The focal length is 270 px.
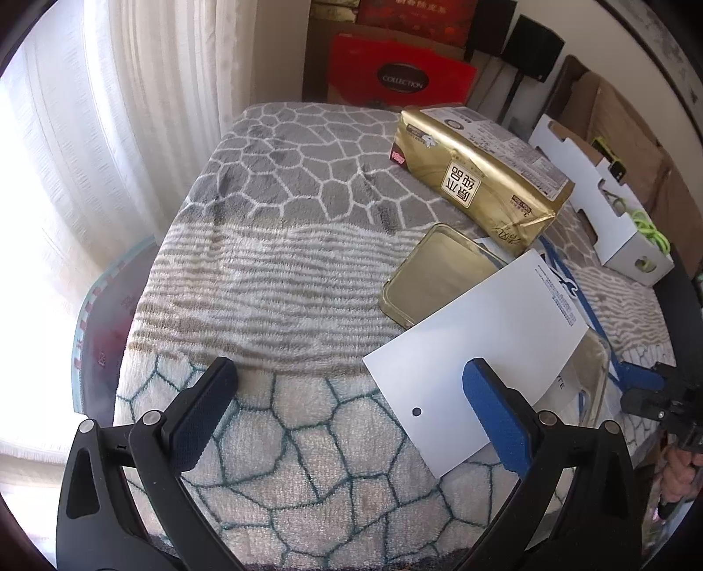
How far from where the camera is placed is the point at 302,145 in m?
0.211

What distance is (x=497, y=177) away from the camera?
14.5 centimetres

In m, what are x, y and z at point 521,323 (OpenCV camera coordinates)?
(0.094, 0.022, 0.126)

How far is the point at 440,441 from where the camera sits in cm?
10.4

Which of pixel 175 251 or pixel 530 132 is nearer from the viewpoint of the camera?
pixel 175 251

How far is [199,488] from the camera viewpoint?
0.257ft

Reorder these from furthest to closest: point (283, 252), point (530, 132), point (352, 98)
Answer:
1. point (530, 132)
2. point (352, 98)
3. point (283, 252)

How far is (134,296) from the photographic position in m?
0.332

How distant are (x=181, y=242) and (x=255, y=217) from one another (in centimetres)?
5.1

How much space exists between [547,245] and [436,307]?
0.462ft

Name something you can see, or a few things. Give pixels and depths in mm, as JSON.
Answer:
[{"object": "gold wrapped pack", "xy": [479, 176], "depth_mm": 155}, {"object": "open gold tin", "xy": [435, 277], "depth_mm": 153}, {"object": "red box", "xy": [400, 75], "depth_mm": 459}, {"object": "patterned blanket", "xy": [273, 272], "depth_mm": 142}, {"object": "white card", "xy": [479, 347], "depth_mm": 119}]

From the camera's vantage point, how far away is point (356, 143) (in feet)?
0.724

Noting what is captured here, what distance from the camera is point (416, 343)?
12.4cm

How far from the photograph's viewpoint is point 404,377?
11.8cm

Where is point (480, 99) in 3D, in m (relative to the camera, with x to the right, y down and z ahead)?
(0.514, -0.721, 0.797)

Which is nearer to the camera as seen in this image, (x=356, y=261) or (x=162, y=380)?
(x=162, y=380)

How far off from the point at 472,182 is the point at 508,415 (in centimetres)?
14.8

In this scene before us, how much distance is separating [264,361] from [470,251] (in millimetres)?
142
